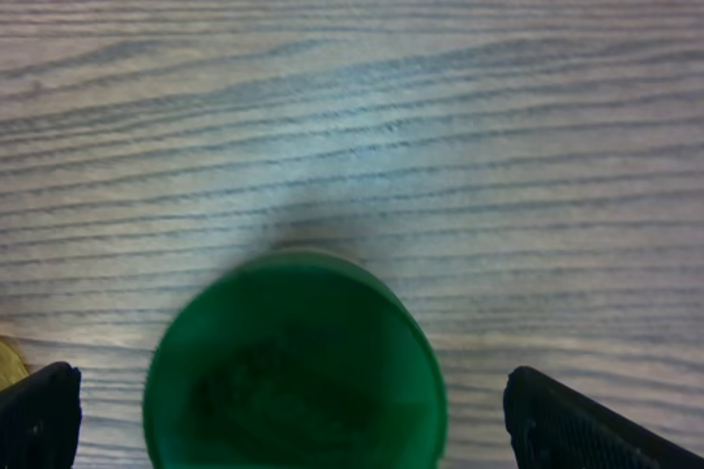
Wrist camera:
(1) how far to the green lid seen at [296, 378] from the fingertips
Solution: 0.8 cm
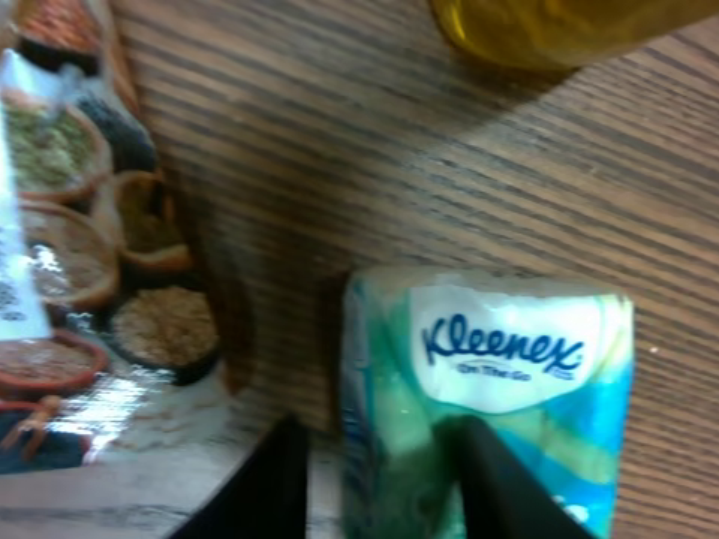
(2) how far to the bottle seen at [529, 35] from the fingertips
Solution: 7.9 cm
